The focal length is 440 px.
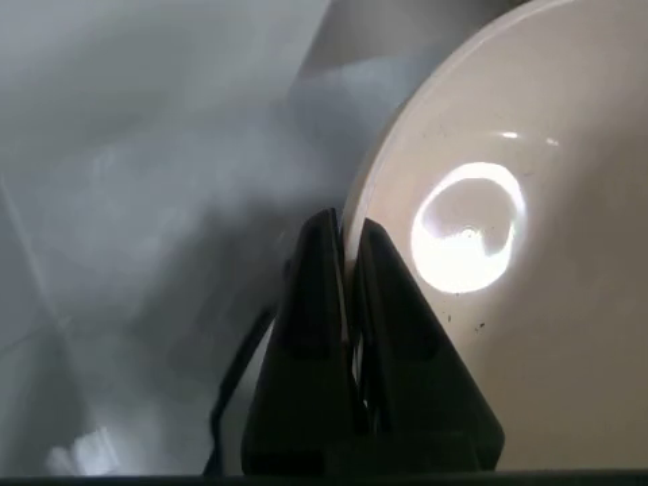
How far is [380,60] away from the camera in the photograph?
744 millimetres

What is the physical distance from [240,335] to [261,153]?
0.30m

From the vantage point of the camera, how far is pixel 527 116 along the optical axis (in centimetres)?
15.6

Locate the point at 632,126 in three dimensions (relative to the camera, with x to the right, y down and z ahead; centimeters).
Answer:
(10.5, -4.0, 15.3)

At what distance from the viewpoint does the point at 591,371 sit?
0.515ft

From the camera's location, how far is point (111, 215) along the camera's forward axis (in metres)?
0.65

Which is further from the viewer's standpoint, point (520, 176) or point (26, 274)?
point (26, 274)

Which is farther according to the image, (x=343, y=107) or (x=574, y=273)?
(x=343, y=107)

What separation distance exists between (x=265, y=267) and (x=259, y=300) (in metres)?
0.06

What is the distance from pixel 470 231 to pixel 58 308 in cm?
67.0

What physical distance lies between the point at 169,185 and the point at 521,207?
0.59m

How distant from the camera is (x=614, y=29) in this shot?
12.8cm

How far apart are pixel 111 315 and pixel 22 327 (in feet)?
0.40

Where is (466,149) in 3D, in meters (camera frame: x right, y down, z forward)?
(0.051, -0.033, 0.159)

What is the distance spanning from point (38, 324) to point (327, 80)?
57.2 centimetres

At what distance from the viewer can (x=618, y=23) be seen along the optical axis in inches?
4.97

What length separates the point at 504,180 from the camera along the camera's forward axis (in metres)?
0.17

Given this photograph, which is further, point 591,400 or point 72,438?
point 72,438

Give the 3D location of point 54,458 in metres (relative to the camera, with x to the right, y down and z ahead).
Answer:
(-0.363, 0.290, 0.574)

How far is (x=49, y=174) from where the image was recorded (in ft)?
2.05

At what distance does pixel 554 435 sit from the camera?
0.481ft
